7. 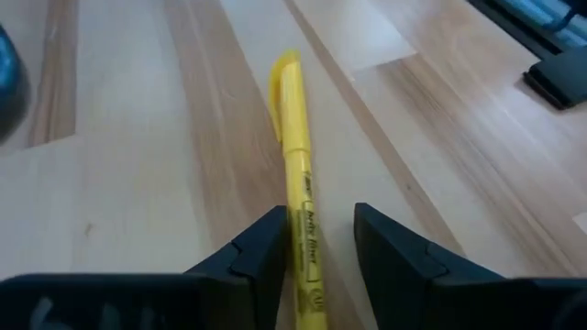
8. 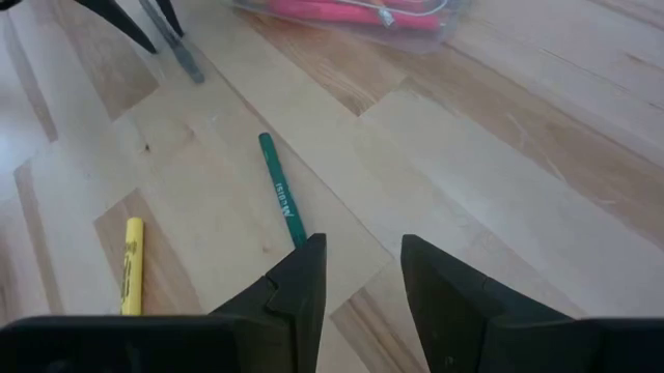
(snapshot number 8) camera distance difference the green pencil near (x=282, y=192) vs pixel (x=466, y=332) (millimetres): 133
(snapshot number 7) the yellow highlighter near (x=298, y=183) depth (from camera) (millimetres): 98
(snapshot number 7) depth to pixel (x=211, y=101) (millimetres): 128
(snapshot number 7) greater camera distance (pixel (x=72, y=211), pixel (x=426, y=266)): pixel (x=72, y=211)
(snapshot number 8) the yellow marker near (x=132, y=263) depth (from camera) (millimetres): 197
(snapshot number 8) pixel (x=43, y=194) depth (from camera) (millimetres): 249
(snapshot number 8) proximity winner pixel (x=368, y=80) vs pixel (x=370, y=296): pixel (x=370, y=296)
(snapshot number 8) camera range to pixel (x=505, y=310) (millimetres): 60
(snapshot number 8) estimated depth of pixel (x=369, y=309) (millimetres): 163
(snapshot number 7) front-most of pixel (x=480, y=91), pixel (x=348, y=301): pixel (x=348, y=301)
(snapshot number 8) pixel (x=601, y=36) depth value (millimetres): 197
